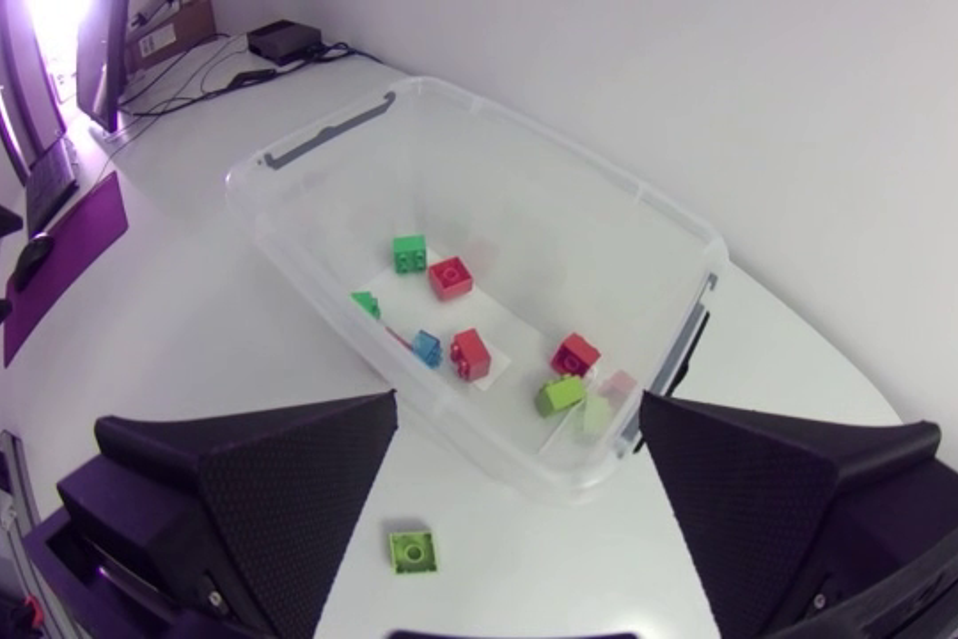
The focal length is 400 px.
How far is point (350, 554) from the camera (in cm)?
23.7
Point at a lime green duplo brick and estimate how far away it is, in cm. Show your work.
Location: (565, 391)
Endpoints: (536, 403), (583, 385)
Size in the image = √((583 - 536)² + (403 - 385)²) = 50 px
Real size ≈ 3.9 cm
Distance = focal length × real size / size in the image = 400 × 3.9 / 50 = 31.2 cm
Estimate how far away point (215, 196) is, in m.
0.419
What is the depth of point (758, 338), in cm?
41.7
